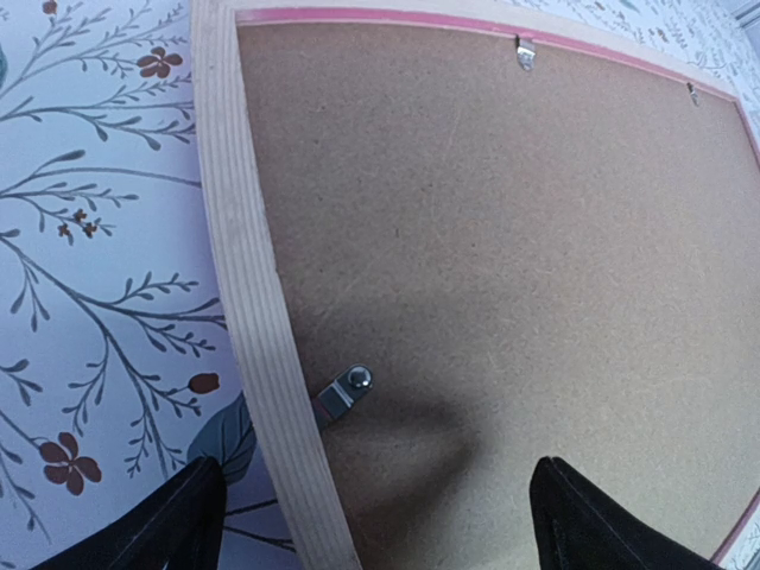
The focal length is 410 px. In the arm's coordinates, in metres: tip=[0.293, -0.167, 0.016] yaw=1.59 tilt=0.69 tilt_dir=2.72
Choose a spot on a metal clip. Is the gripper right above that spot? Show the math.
Metal clip: pixel (334, 403)
Going straight down, the gripper lands at: (360, 468)
Error right in the image ≈ -0.008 m
Error up in the image ≈ 0.019 m
Image right, in the arm's axes = (cos(yaw), sin(yaw)) = (cos(1.59), sin(1.59)) = (-0.019, 1.000)
Image up, in the arm's axes = (-sin(yaw), cos(yaw)) = (-1.000, -0.019)
Move = error right × image right + error up × image up = -0.008 × (-0.019, 1.000) + 0.019 × (-1.000, -0.019) = (-0.019, -0.008) m
New position = tip + move = (0.293, -0.167) + (-0.019, -0.008) = (0.274, -0.175) m
Length of the move = √((-0.019)² + (-0.008)²) = 0.021 m
Lined up (within 0.02 m)? 0.021 ≥ 0.02, so no
